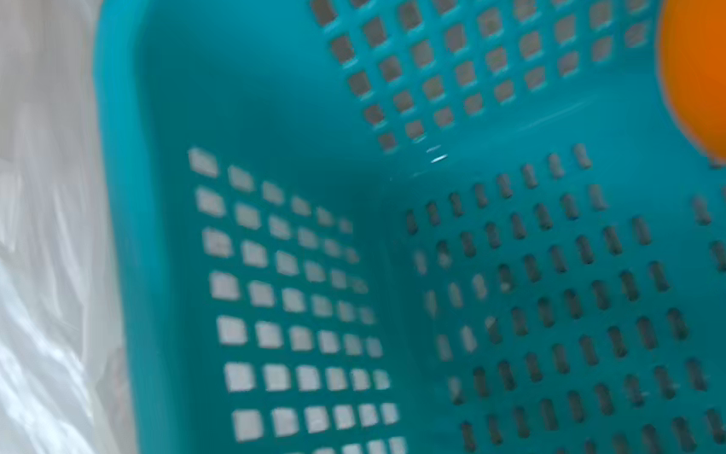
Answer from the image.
**Question:** If I'm looking through this camera, how far away is point column 227, row 7?
**Answer:** ~6.1 in

**Question:** If I'm looking through this camera, how far away is point column 507, row 140?
**Answer:** ~8.3 in

**Question:** If I'm looking through this camera, how far away is point column 299, row 277?
**Answer:** ~6.7 in

**Question:** If I'm looking through this camera, how far away is point column 426, row 13?
**Answer:** ~6.8 in

